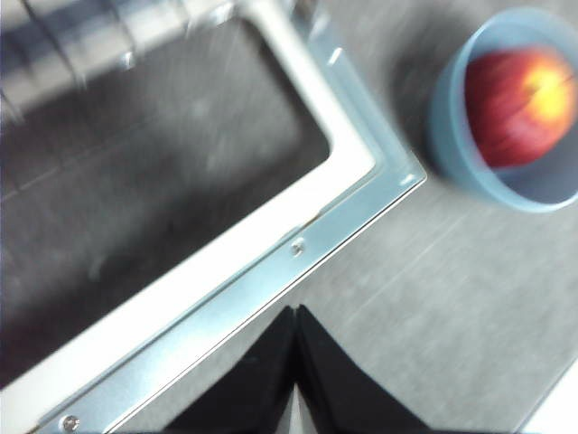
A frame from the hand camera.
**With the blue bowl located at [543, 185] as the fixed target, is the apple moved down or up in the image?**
Down

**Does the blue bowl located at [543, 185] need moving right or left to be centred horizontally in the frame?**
Left

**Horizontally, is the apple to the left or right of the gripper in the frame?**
Right

